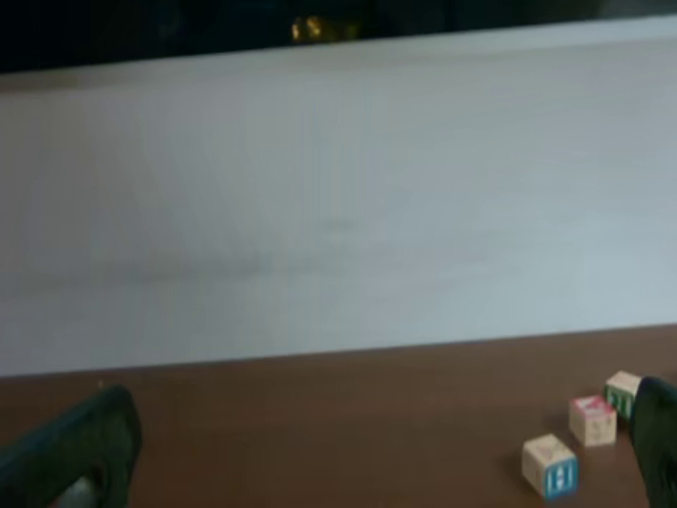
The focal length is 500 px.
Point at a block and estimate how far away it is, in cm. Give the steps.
Location: (550, 470)
Edges: (523, 475), (575, 458)
Apparent span = sqrt((575 - 523)^2 + (475 - 458)^2) = 55 px
Real span: about 4.5 cm
Distance = focal length * real span / apparent span = 500 * 4.5 / 55 = 40.9 cm
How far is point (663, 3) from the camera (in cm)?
64.8
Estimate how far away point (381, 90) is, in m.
0.588
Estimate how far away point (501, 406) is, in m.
0.521
